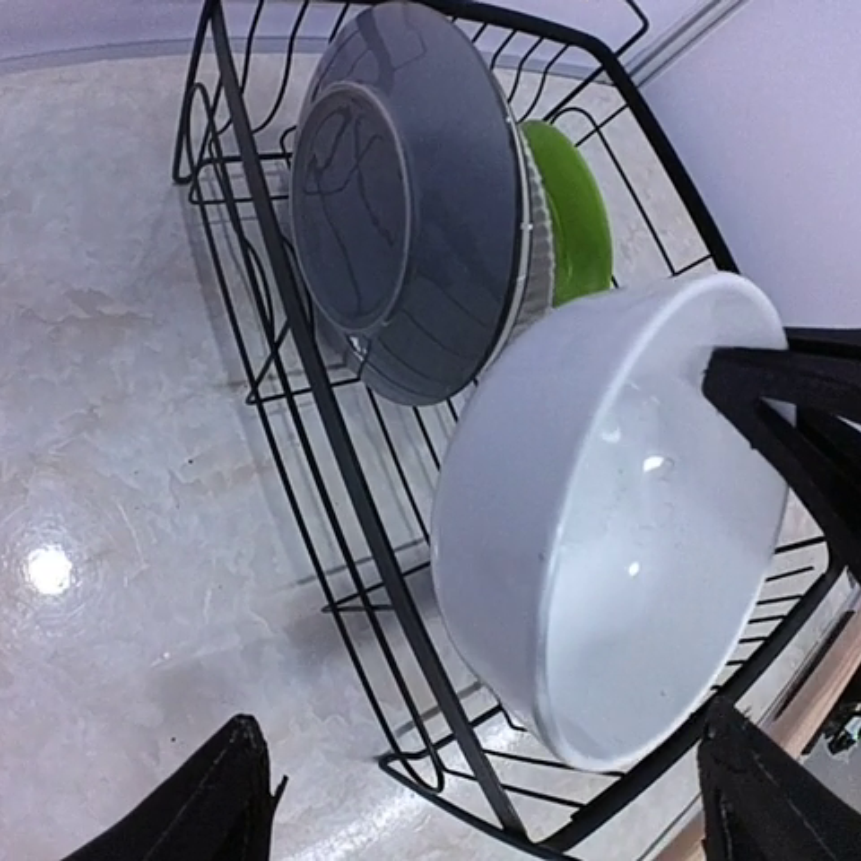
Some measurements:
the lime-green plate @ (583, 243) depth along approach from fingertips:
0.345 m
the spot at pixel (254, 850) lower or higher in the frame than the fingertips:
lower
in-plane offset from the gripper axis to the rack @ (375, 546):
left 0.035 m, then down 0.043 m
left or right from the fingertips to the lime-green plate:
right
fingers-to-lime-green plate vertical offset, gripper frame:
up 0.023 m
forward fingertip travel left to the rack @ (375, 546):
0.113 m
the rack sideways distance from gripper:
left 0.035 m
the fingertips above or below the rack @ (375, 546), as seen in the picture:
below
